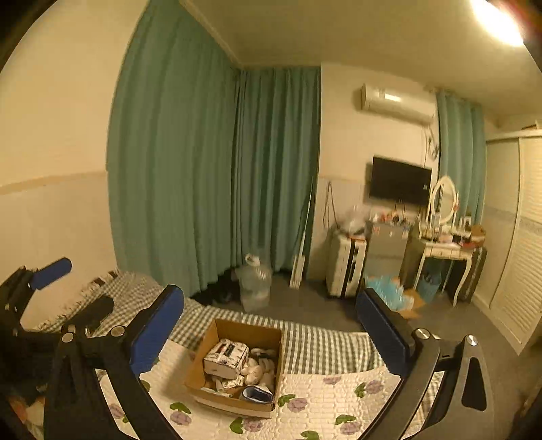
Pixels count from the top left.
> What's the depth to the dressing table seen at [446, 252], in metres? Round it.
1.47
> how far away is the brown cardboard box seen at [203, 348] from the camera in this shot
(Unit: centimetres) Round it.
41
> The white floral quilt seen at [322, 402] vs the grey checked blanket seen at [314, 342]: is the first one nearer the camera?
yes
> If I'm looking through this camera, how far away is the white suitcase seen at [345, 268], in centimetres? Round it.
177
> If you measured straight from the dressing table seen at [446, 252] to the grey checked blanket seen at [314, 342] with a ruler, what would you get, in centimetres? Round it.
183
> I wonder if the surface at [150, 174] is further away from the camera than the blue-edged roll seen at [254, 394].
yes
